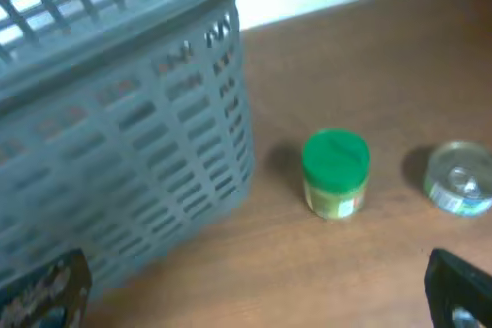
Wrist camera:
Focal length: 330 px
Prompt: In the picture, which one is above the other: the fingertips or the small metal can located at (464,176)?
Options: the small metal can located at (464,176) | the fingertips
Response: the small metal can located at (464,176)

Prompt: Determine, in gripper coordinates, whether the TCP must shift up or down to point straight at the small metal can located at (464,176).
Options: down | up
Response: down

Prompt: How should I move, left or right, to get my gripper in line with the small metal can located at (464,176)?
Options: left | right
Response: right

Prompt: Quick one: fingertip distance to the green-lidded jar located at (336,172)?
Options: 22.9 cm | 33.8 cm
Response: 22.9 cm

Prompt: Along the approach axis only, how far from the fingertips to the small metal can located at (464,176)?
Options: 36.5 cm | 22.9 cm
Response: 22.9 cm

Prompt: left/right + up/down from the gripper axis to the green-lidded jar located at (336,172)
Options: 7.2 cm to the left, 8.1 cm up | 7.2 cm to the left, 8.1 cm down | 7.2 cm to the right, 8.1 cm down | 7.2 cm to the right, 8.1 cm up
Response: 7.2 cm to the right, 8.1 cm down

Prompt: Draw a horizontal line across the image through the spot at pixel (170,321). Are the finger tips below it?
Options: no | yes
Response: no

